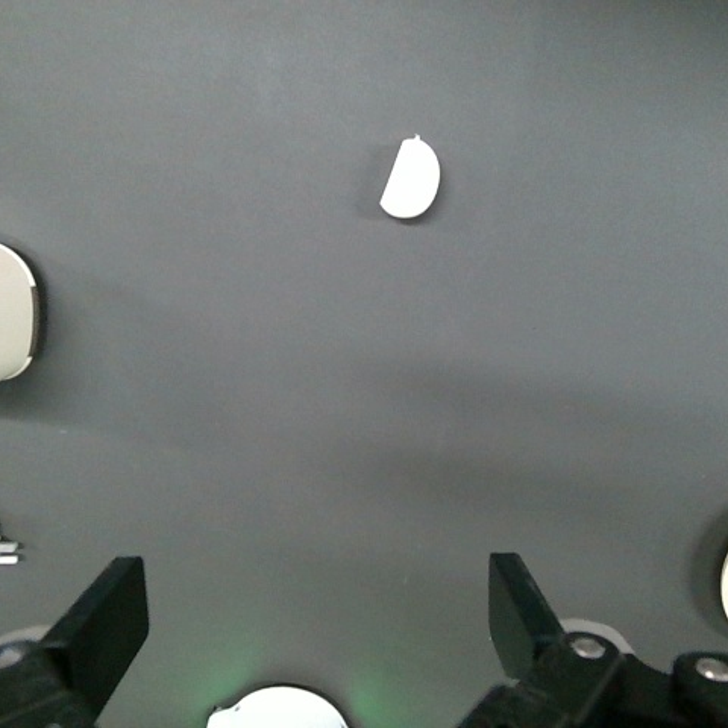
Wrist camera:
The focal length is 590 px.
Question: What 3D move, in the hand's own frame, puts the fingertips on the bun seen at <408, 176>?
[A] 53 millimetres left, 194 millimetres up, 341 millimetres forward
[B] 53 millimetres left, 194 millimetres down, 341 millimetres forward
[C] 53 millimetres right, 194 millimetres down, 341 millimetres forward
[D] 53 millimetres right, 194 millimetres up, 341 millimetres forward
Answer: D

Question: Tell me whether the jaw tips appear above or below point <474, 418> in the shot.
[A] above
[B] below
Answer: B

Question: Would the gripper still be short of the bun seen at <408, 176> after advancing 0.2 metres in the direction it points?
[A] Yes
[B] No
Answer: A

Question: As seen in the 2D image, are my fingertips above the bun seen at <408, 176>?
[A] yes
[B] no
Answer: B

